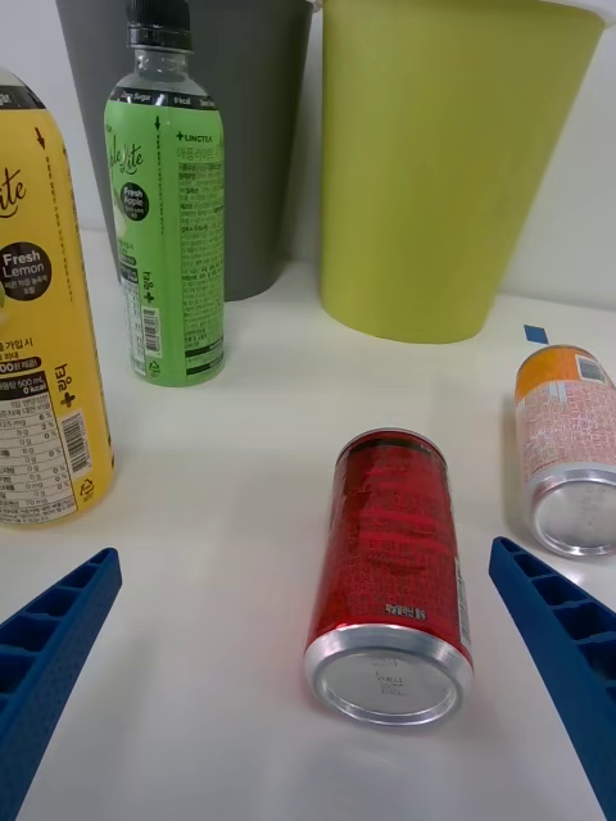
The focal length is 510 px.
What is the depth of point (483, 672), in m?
0.19
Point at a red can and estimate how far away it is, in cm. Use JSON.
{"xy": [390, 620], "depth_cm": 14.3}
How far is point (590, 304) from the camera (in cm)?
54.0
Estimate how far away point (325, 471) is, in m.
0.28
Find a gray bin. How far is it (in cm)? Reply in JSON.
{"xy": [256, 64], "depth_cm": 35.6}
